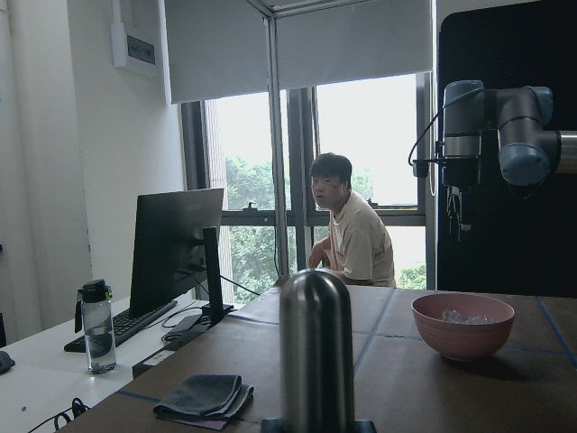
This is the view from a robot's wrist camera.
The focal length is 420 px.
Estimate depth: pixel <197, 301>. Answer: Around 1603 millimeters.
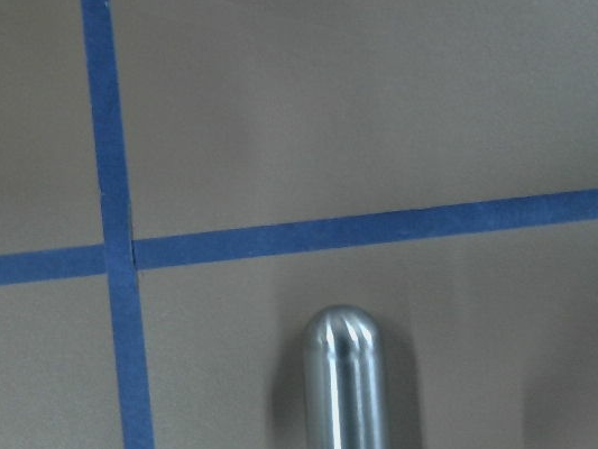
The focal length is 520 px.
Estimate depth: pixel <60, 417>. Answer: Around 176 millimeters.
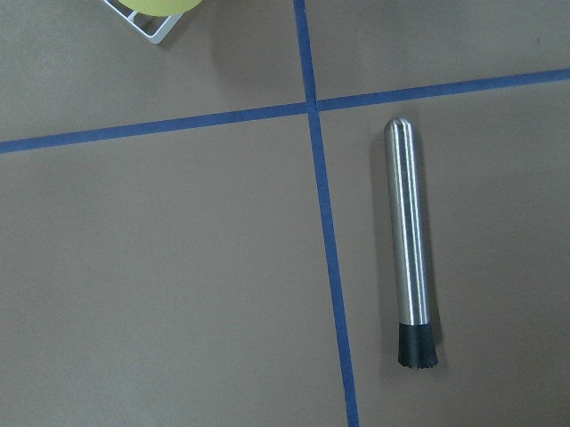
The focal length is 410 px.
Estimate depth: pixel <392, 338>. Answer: Around 368 millimeters.
